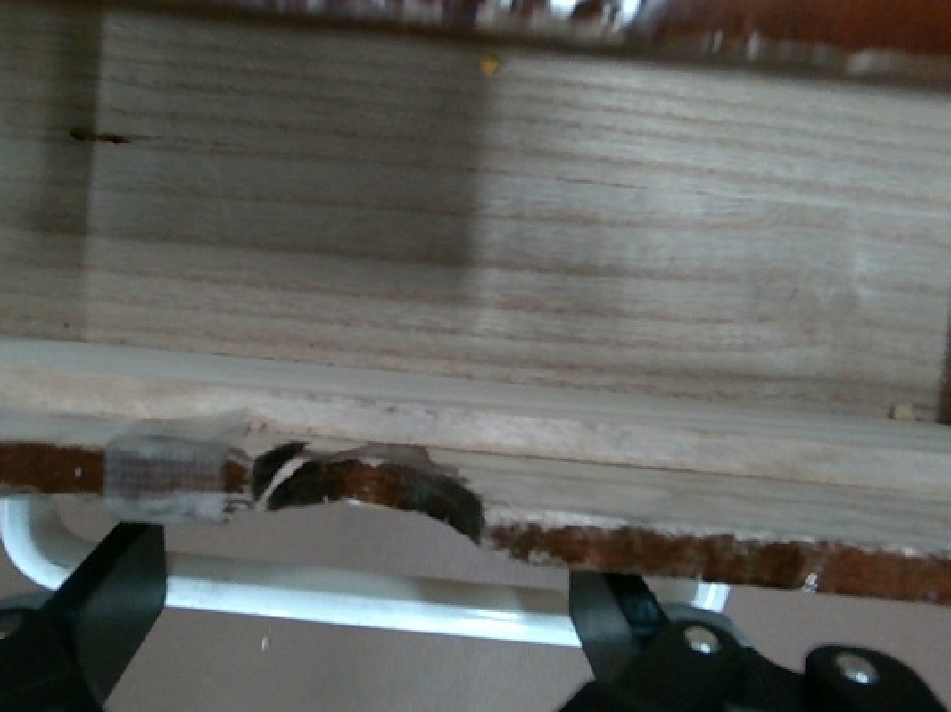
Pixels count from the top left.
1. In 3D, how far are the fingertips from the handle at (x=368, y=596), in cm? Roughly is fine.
1 cm
